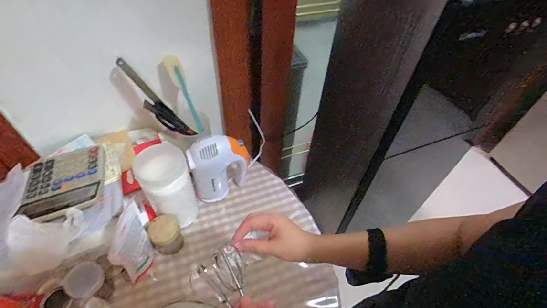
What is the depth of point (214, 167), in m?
0.631
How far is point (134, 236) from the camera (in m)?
0.553
